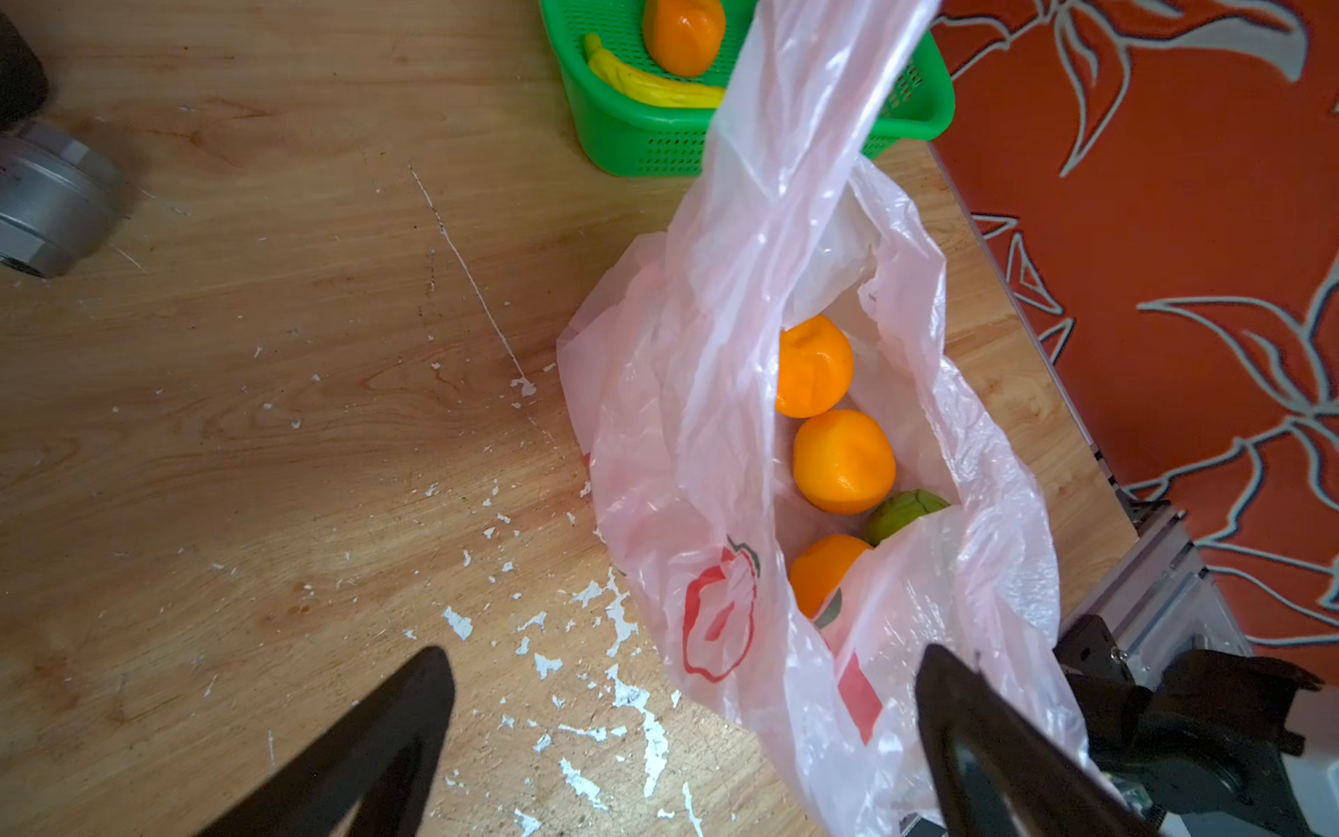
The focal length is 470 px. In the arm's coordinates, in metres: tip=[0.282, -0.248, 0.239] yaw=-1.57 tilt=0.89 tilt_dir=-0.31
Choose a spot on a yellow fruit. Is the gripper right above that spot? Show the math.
Yellow fruit: pixel (844, 451)
Where the gripper would land: (548, 621)
Gap right in the image ~ 0.191 m
Gap up in the image ~ 0.104 m
Image right, in the arm's axes = (cos(yaw), sin(yaw)) = (cos(-1.57), sin(-1.57)) = (0.001, -1.000)
Image up, in the arm's axes = (-sin(yaw), cos(yaw)) = (1.000, 0.001)
Move = gap right * image right + gap up * image up = 0.191 * (0.001, -1.000) + 0.104 * (1.000, 0.001) = (0.104, -0.191) m
Target = tip + move = (0.282, -0.248) + (0.104, -0.191) = (0.386, -0.439) m
Length of the move = sqrt(0.104**2 + (-0.191)**2) = 0.217 m
Lined up (within 0.02 m)? 0.217 >= 0.02, so no
